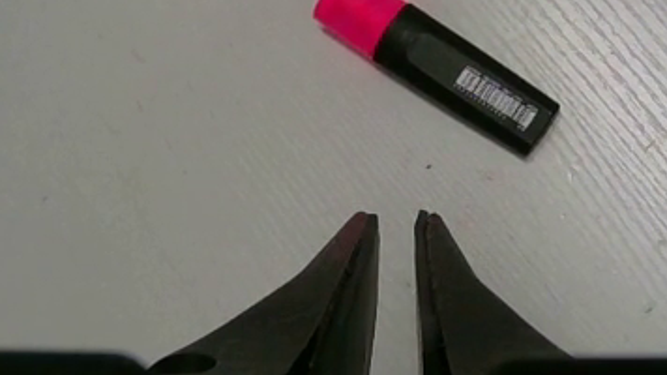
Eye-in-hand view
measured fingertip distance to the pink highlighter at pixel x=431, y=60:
14.4 centimeters.
